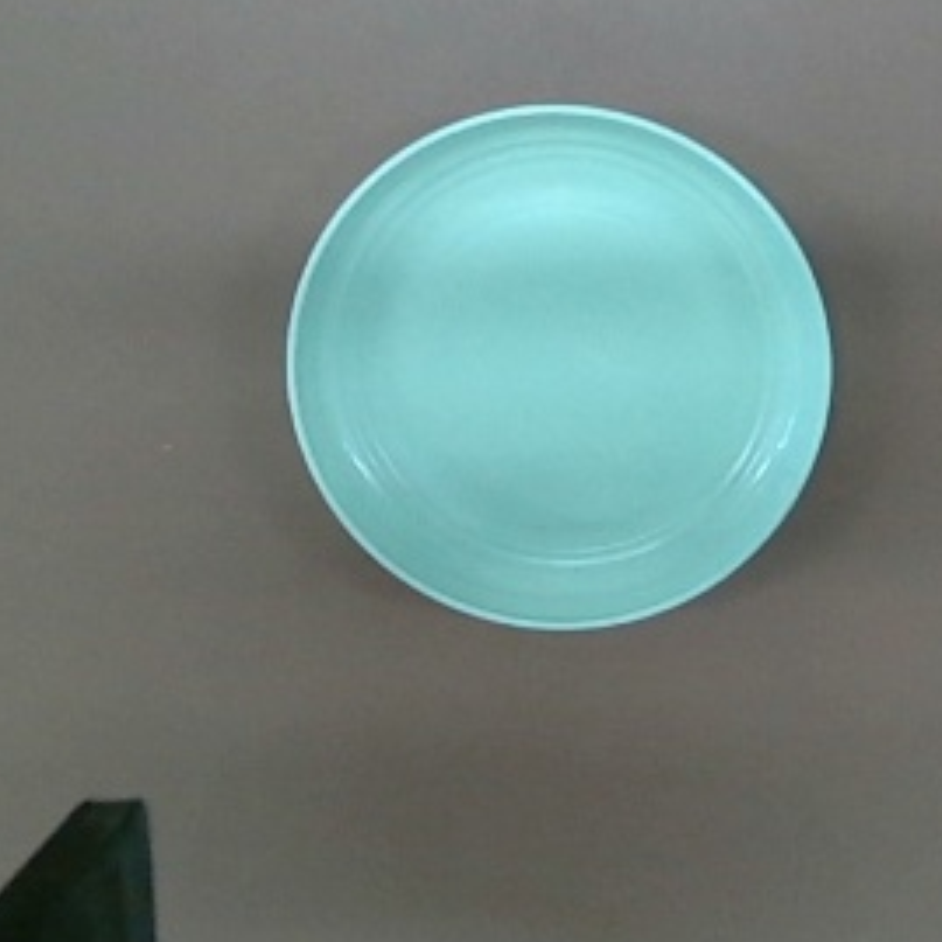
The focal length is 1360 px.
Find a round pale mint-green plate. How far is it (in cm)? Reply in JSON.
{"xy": [565, 344], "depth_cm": 51.3}
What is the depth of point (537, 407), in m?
0.518
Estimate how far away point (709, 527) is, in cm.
51.8
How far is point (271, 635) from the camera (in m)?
0.541
